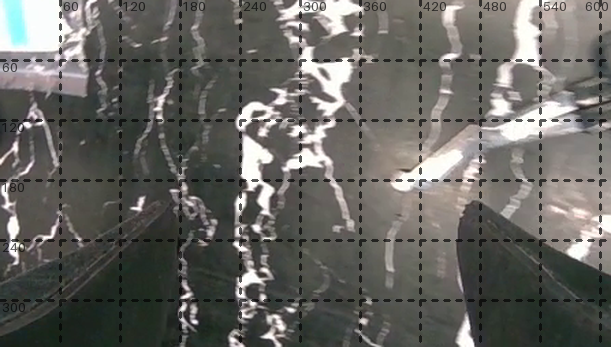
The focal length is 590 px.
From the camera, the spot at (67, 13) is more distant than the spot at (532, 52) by 7 cm.
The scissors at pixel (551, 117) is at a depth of 29 cm.
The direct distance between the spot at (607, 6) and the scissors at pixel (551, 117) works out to 6 cm.
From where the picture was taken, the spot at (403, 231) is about 33 cm away.
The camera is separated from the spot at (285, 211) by 35 cm.
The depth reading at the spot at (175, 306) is 39 cm.
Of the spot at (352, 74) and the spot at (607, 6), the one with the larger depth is the spot at (352, 74).
